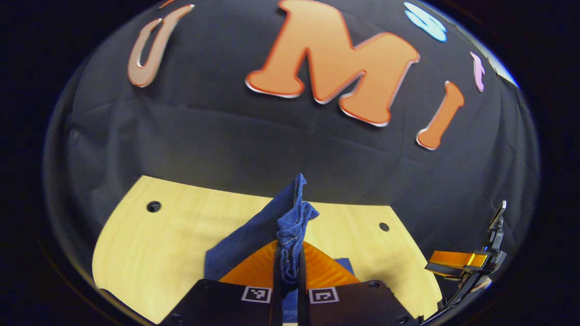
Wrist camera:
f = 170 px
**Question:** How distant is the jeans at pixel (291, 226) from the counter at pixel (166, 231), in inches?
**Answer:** about 16.0 inches

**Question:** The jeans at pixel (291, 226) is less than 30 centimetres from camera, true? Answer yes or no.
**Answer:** yes

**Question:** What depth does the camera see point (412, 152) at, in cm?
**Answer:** about 45.7 centimetres

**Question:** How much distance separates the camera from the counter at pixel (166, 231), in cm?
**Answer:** about 31.9 centimetres

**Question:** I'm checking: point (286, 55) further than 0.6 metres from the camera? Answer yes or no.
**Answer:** no

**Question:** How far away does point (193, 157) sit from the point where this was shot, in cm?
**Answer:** about 42.4 centimetres

